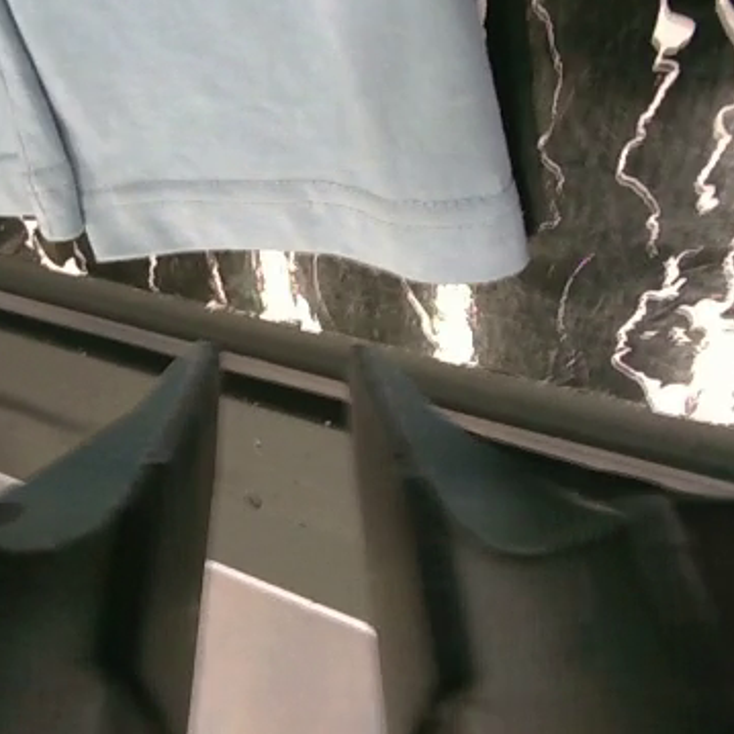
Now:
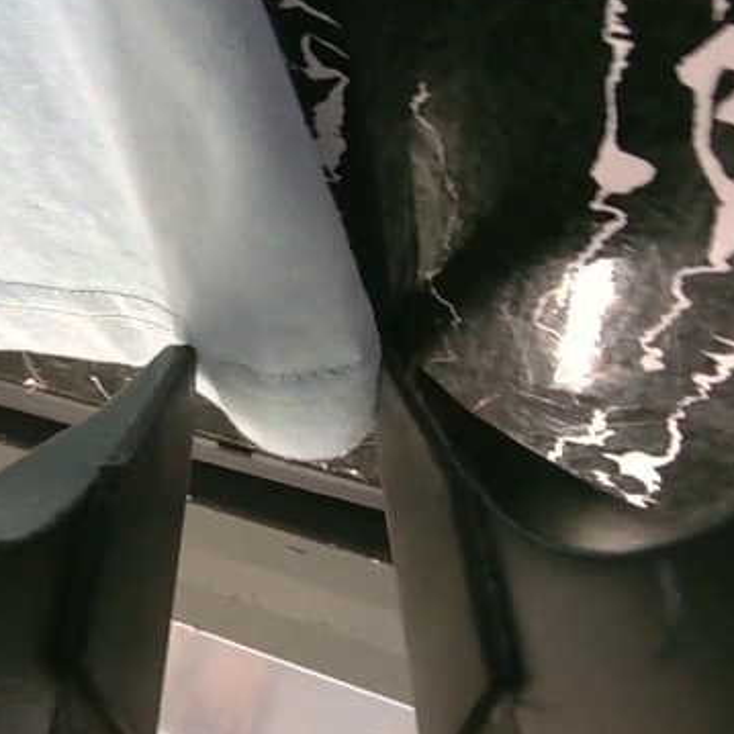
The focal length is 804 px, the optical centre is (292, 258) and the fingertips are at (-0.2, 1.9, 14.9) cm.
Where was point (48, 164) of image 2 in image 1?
[277, 71]
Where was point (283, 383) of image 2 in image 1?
[444, 208]
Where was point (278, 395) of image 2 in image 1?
[440, 220]
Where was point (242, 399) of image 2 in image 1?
[409, 231]
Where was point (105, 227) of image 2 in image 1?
[310, 120]
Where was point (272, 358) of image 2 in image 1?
[438, 186]
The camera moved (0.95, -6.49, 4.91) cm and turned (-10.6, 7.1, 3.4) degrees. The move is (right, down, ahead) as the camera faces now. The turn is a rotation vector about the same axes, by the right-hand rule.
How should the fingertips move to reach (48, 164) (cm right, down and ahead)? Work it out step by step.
Match in image 1: (277, 71)
Lens distortion: small
Corrected for the turn = (277, 71) rotated by (10.6, -7.1, -3.4) degrees = (156, -94)
Shift in y = -94 − 164 = -258 px
Pixels from centre = -94 − 258 = -352 px
Depth = (focal length × move down − pixels from centre × move ahead) ÷ shift = (804 × (-6.49) − (-352) × 4.91) ÷ (-258) = (-5217.96 − (-1728.32)) ÷ (-258) = -3489.64 ÷ (-258) = 13.5 cm
Right of the camera = (x − centre x) × depth ÷ focal length = (48 − 292) × 13.5 ÷ 804 = -4.1 cm
Down from the camera = (y − centre y) × depth ÷ focal length = (164 − 258) × 13.5 ÷ 804 = -1.6 cm
Offset = (right, down, depth) − fingertips = (-4.1, -1.6, 13.5) − (-0.2, 1.9, 14.9) = (-3.9, -3.5, -1.4) cm
Would the fingertips close on that exact spot? no
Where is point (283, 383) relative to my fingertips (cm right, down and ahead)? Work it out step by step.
Match in image 1: (444, 208)
Lens distortion: small
Corrected for the turn = (444, 208) rotated by (10.6, -7.1, -3.4) degrees = (338, 51)
Shift in y = 51 − 383 = -332 px
Pixels from centre = 51 − 258 = -207 px
Depth = (focal length × move down − pixels from centre × move ahead) ÷ shift = (804 × (-6.49) − (-207) × 4.91) ÷ (-332) = (-5217.96 − (-1016.37)) ÷ (-332) = -4201.59 ÷ (-332) = 12.7 cm
Right of the camera = (x − centre x) × depth ÷ focal length = (283 − 292) × 12.7 ÷ 804 = -0.1 cm
Down from the camera = (y − centre y) × depth ÷ focal length = (383 − 258) × 12.7 ÷ 804 = 2.0 cm
Offset = (right, down, depth) − fingertips = (-0.1, 2.0, 12.7) − (-0.2, 1.9, 14.9) = (0.1, 0.1, -2.2) cm
Would the fingertips close on that exact spot? maybe
